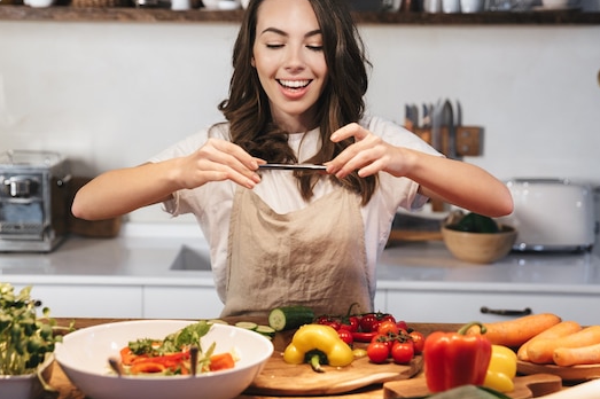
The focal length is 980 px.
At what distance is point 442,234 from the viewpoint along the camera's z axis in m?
3.72

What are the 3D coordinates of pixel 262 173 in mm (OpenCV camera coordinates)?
(-95, -65, 2469)

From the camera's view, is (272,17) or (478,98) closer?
(272,17)

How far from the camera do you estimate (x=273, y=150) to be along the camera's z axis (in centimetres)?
242

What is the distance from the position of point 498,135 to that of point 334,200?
1.69 m

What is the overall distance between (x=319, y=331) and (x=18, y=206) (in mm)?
2039

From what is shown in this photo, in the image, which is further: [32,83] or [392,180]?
[32,83]

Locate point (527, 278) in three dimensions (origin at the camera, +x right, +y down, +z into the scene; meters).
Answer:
(0.77, 0.27, 3.34)

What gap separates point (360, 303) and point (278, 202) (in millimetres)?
320

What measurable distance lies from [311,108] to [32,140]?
1.83 meters

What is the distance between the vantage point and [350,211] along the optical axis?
2.41 meters

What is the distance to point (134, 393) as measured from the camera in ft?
4.99

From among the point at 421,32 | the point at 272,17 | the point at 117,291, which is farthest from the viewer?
the point at 421,32

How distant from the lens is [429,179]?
6.96 ft

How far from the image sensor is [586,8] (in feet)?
12.6

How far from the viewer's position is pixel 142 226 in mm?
3981

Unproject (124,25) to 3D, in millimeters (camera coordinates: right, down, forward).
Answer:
(-695, -688, 3885)

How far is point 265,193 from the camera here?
8.01ft

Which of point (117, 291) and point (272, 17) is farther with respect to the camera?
point (117, 291)

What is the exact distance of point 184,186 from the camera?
2116mm

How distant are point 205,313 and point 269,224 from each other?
3.22 feet

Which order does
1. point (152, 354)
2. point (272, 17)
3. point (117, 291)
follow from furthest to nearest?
point (117, 291) > point (272, 17) > point (152, 354)

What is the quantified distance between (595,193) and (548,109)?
0.38m
